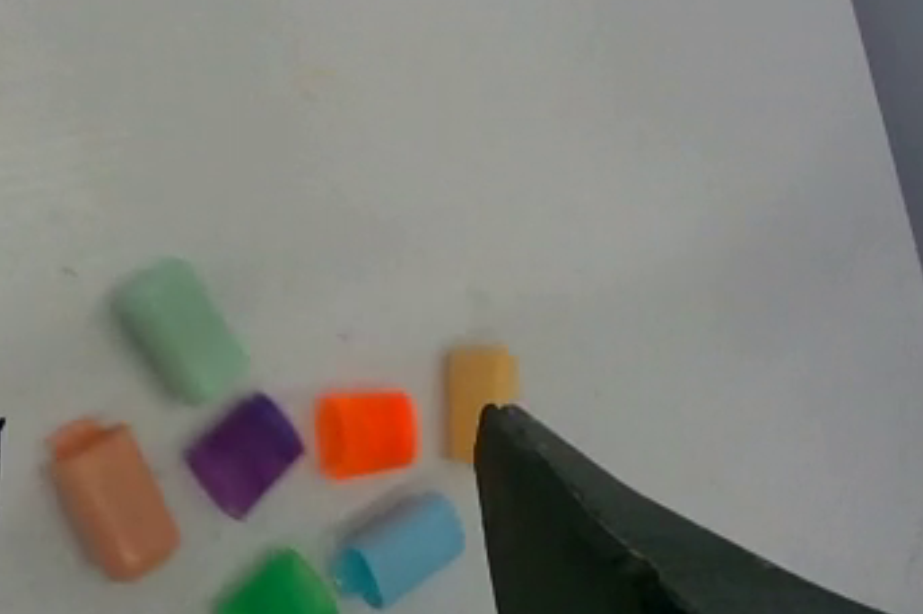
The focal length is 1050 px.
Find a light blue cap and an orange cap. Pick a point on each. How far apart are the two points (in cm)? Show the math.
Light blue cap: pixel (410, 542), depth ~ 34.0 cm
Orange cap: pixel (367, 429), depth ~ 33.9 cm
Offset across the image ~ 3.9 cm
Depth offset = 34.0 - 33.9 = 0.1 cm
Distance = sqrt(offset across the image**2 + depth offset**2) = sqrt(3.9**2 + 0.1**2) = 3.9 cm
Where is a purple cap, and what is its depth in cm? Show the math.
Position in the image: (243, 456)
Edge pixels: (206, 490), (284, 412)
Span in pixels = sqrt((284 - 206)**2 + (490 - 412)**2) = 110 px
True span ~ 3.3 cm
Distance from the camera = focal length * true span / span in pixels = 1050 * 3.3 / 110 = 31.5 cm
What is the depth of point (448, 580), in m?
0.366
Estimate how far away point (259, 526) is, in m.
0.329
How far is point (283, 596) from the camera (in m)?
0.319
